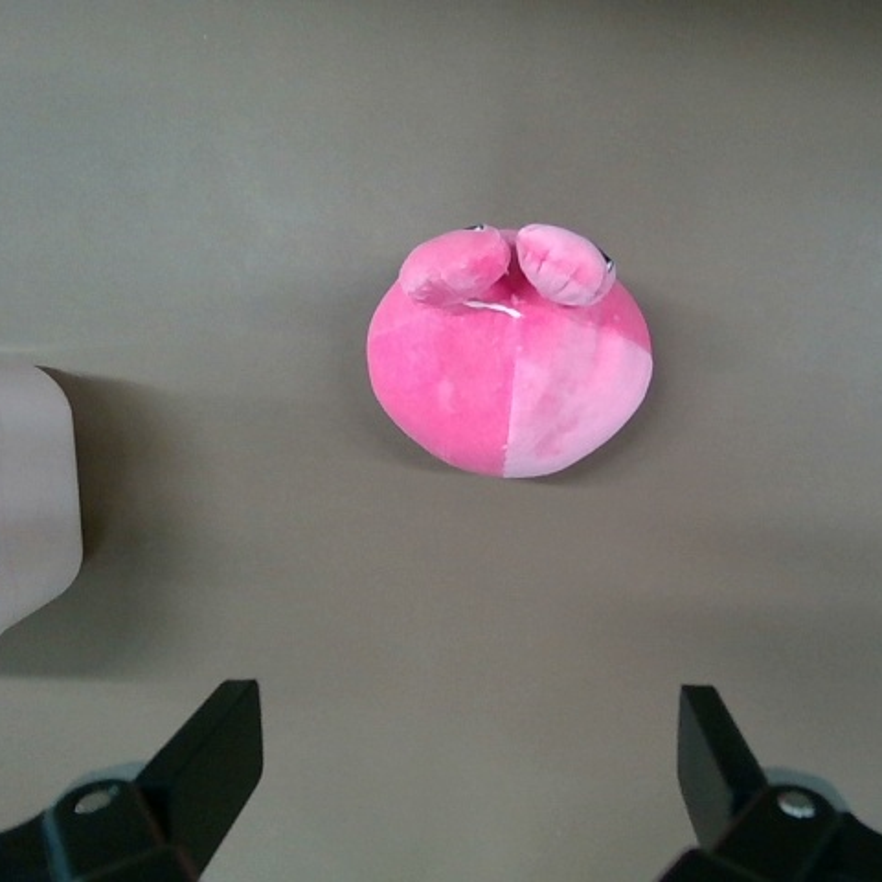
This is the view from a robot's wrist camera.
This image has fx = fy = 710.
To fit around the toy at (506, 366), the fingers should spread 18.1 centimeters.
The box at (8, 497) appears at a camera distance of 43.4 centimeters.
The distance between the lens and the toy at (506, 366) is 40.9 centimeters.
